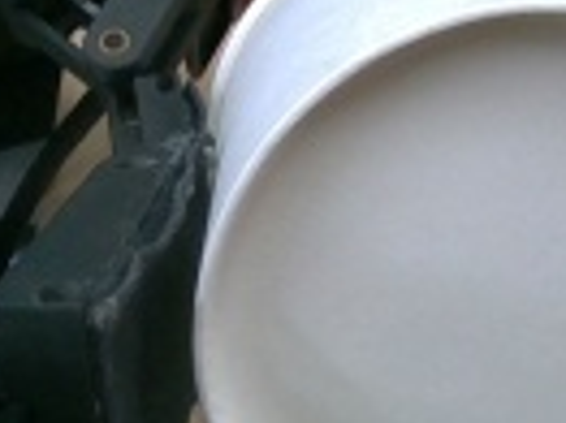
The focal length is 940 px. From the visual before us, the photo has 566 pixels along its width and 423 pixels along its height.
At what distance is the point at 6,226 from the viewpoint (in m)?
0.422

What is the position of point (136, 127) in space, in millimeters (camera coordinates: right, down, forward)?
(-23, -14, 158)

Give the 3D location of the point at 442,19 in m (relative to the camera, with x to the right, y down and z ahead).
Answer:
(0.013, -0.015, 0.073)

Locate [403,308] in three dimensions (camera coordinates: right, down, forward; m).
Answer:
(0.011, 0.009, 0.083)

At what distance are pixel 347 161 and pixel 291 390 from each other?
2.1cm

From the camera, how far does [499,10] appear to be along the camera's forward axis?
0.072 meters

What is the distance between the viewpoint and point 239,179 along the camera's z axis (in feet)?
0.258

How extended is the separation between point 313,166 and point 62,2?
0.335 feet

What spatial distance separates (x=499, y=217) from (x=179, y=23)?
9.2 cm

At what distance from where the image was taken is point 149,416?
0.083 m

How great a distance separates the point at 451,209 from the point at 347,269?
1.0 cm

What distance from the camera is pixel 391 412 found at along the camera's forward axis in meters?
0.086

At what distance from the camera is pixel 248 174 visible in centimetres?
7.8

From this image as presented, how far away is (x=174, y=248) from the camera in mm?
86

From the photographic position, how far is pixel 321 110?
0.077 meters

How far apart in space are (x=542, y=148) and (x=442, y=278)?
0.047 feet

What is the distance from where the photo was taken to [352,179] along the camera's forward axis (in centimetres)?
8.0
